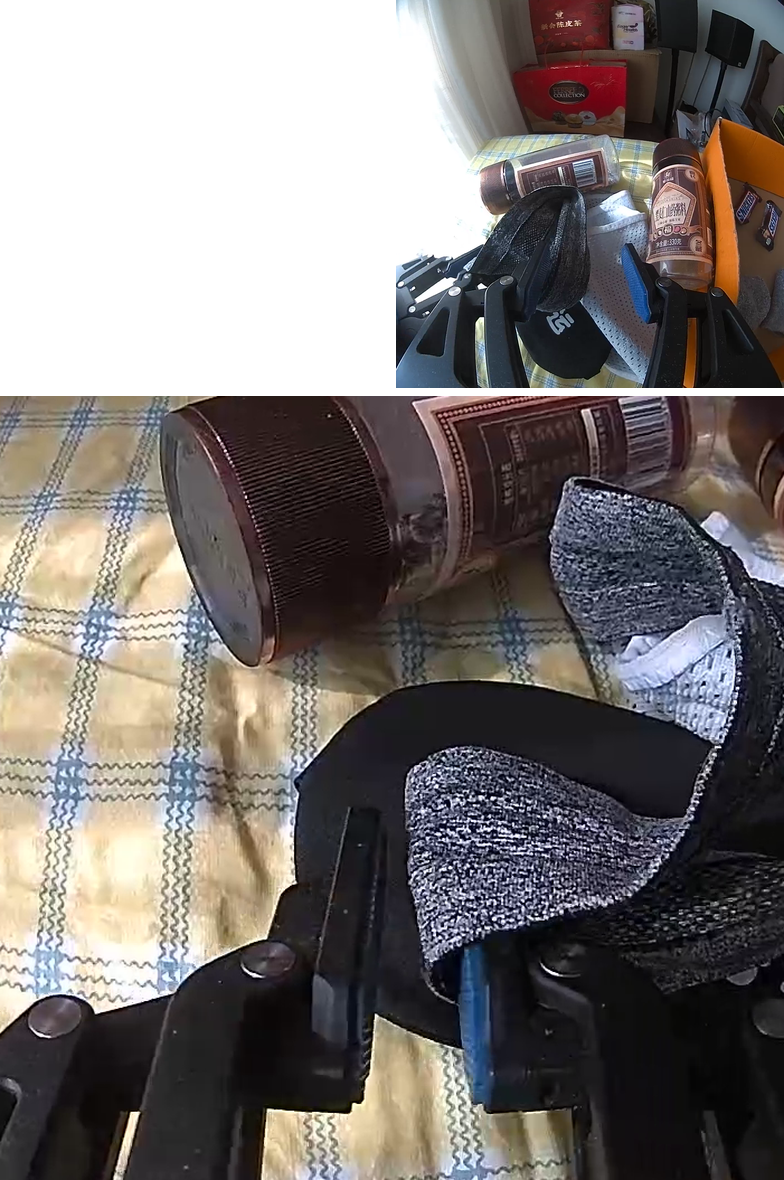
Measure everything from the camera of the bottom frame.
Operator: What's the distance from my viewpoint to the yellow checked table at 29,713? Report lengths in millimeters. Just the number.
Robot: 157
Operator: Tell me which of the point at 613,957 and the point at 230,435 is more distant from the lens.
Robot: point at 230,435
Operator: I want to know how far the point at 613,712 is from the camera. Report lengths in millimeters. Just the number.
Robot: 159
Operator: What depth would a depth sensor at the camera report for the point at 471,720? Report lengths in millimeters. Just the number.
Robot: 156
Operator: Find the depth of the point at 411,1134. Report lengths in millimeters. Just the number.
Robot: 131
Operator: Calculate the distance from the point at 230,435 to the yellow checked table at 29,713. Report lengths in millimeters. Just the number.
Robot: 87
